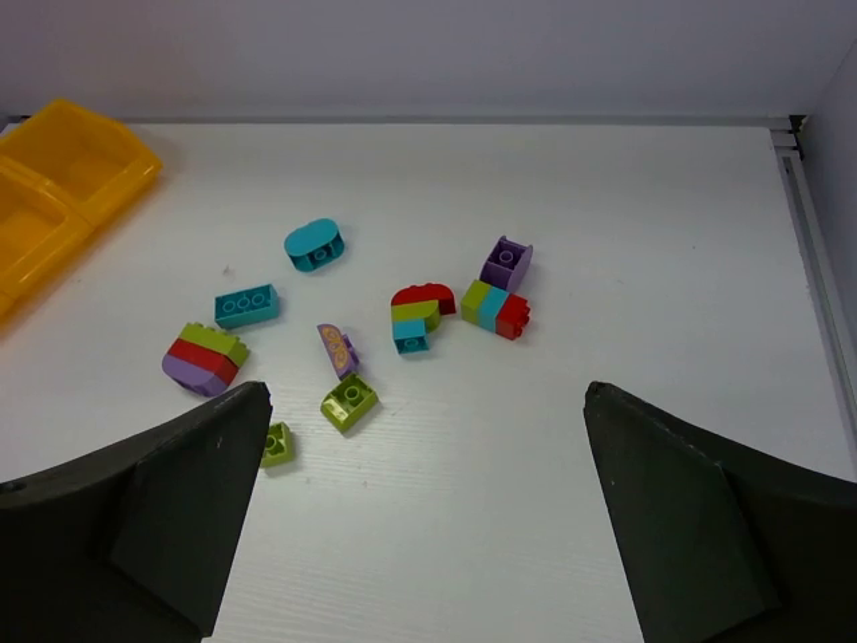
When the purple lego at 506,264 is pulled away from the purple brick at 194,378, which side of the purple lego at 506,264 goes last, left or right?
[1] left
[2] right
1
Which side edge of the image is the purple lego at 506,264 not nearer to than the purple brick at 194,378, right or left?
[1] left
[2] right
1
